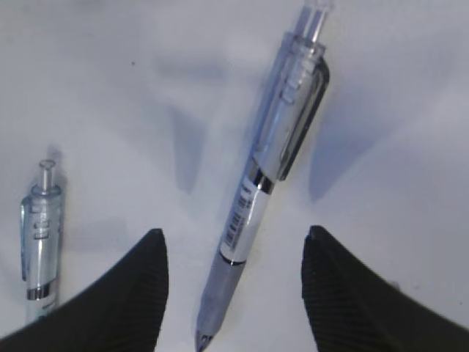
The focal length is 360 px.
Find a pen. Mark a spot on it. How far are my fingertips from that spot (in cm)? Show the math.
Where the fingertips would meet: pixel (232, 237), depth: about 12.1 cm
Pen: pixel (41, 207), depth: about 13.8 cm
Ahead = object depth - fingertip depth = 13.8 - 12.1 = 1.7 cm
Right of the fingertips: about -7.3 cm
Down from the fingertips: about -0.8 cm
Distance = sqrt(ahead^2 + right^2 + down^2) = sqrt(1.7^2 + (-7.3)^2 + (-0.8)^2) = 7.5 cm
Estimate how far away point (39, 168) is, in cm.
13.5
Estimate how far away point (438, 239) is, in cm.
14.0
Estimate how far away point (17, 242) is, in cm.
15.6
